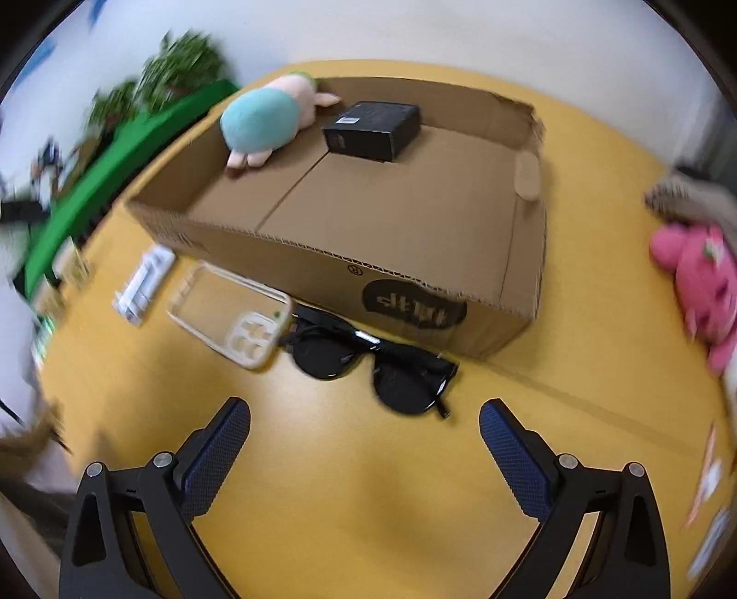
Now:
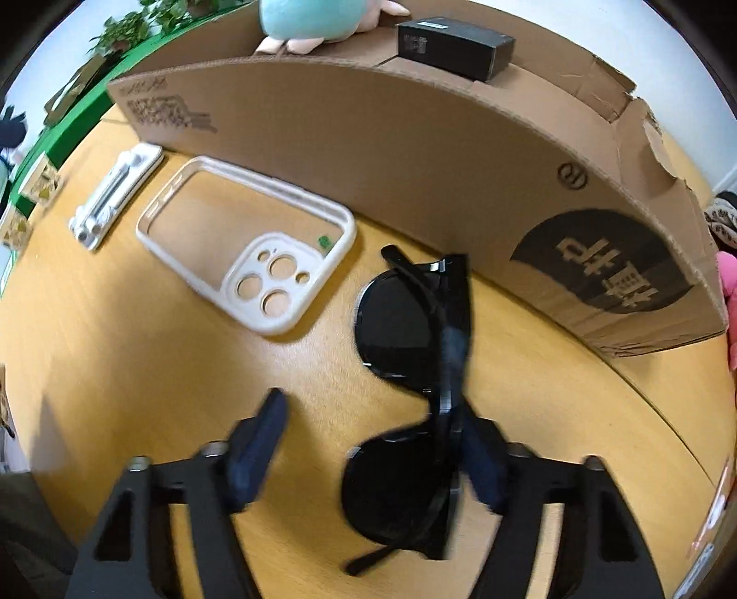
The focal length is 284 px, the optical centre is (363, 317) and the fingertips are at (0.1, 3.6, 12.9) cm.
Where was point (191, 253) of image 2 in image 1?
[205, 326]
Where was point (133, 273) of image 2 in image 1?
[169, 339]
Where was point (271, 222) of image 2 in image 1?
[248, 304]
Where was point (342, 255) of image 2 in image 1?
[286, 321]
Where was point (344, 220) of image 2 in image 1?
[285, 301]
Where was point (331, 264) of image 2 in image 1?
[281, 326]
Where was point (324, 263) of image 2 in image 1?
[278, 326]
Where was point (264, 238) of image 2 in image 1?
[244, 314]
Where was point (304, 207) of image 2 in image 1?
[265, 293]
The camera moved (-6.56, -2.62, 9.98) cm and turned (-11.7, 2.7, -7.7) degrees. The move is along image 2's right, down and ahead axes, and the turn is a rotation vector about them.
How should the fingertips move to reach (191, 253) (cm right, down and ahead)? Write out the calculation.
Match in image 1: (205, 326)
Lens distortion: too large to triangulate
Depth: about 15.1 cm
Right of the camera: about -10.8 cm
Down from the camera: about -4.0 cm
From the fingertips = (right, down, depth) - fingertips = (-10.8, -4.0, 15.1) - (0.1, 3.6, 12.9) = (-10.9, -7.6, 2.2) cm
Between the fingers? no
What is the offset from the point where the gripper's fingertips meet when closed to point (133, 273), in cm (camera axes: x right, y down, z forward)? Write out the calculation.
Match in image 1: (169, 339)
Lens distortion: too large to triangulate
Depth: about 15.0 cm
Right of the camera: about -16.3 cm
Down from the camera: about -3.1 cm
From the fingertips = (right, down, depth) - fingertips = (-16.3, -3.1, 15.0) - (0.1, 3.6, 12.9) = (-16.4, -6.7, 2.1) cm
Between the fingers? no
